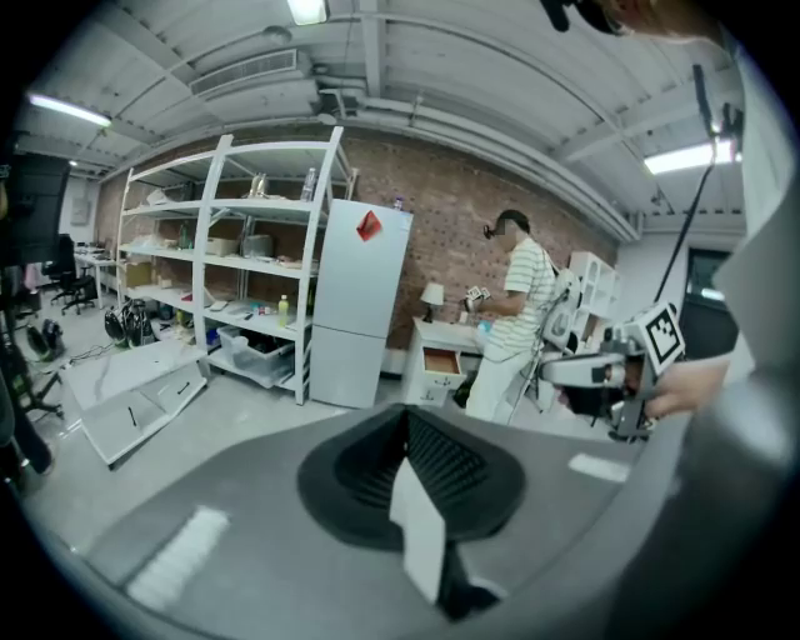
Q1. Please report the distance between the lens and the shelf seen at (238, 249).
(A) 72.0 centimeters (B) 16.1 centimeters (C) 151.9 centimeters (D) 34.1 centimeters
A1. C

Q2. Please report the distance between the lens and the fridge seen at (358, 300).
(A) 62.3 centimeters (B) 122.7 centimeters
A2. B

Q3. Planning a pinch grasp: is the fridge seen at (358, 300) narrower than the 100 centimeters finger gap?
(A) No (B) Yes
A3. B

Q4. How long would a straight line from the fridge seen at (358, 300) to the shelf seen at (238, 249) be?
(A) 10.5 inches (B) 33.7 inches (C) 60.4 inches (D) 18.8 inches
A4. C

